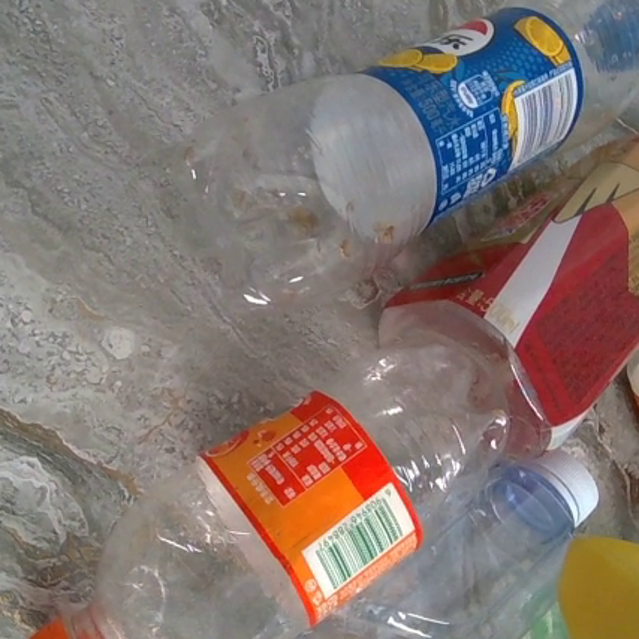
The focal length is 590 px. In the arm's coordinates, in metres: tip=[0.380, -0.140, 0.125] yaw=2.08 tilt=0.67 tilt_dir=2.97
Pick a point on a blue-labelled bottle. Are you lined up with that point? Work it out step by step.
Blue-labelled bottle: pixel (451, 109)
Spot straight below the gripper: (139, 487)
Error right in the image ≈ 0.081 m
Error up in the image ≈ 0.110 m
Image right, in the arm's axes = (cos(yaw), sin(yaw)) = (cos(2.08), sin(2.08)) = (-0.487, 0.873)
Image up, in the arm's axes = (-sin(yaw), cos(yaw)) = (-0.873, -0.487)
Move = error right × image right + error up × image up = 0.081 × (-0.487, 0.873) + 0.110 × (-0.873, -0.487) = (-0.135, 0.017) m
New position = tip + move = (0.380, -0.140) + (-0.135, 0.017) = (0.245, -0.123) m
Distance to move = √((-0.135)² + 0.017²) = 0.136 m
Lined up (within 0.02 m)? 0.136 ≥ 0.02, so no
